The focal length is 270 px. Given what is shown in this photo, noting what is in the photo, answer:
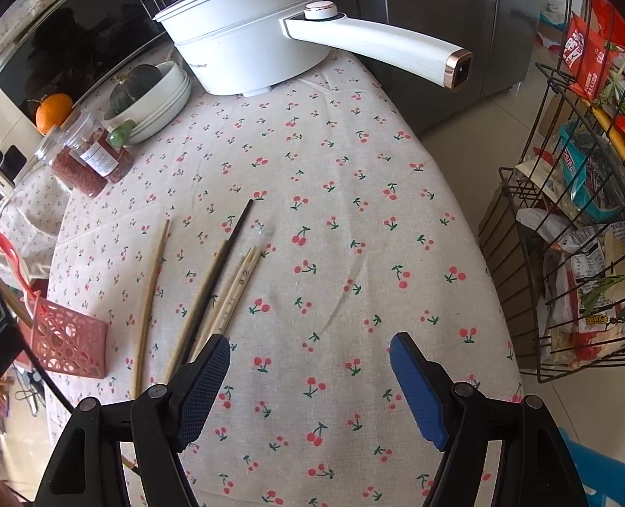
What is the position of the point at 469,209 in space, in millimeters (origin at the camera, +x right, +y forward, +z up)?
(349, 514, 103)

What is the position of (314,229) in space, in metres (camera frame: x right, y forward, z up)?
(0.002, 0.221, 0.020)

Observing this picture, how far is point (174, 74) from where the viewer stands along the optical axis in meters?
0.30

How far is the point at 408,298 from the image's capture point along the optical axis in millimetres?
179

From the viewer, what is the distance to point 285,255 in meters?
0.22

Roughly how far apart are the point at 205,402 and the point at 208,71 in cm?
38.0

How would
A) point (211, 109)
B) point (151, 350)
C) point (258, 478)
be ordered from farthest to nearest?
point (211, 109), point (151, 350), point (258, 478)

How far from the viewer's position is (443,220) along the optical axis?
0.645 ft

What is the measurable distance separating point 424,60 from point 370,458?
0.30 metres

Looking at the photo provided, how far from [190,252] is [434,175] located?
240 millimetres

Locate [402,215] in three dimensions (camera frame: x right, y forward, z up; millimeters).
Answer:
(74, 208, 32)

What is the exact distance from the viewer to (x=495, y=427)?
2.14 inches

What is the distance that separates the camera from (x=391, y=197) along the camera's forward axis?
21.7 cm

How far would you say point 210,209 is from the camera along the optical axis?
0.846 feet

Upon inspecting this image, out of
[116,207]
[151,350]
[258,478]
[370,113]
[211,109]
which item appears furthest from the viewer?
[211,109]

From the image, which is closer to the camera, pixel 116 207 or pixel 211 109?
pixel 116 207

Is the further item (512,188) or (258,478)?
(512,188)

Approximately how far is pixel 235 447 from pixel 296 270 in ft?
0.49

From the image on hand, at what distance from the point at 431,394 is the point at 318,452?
12.3 centimetres

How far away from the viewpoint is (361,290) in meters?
0.19

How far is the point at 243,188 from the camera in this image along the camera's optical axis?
0.850 feet

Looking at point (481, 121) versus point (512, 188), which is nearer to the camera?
point (512, 188)

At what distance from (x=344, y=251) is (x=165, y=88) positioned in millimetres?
361
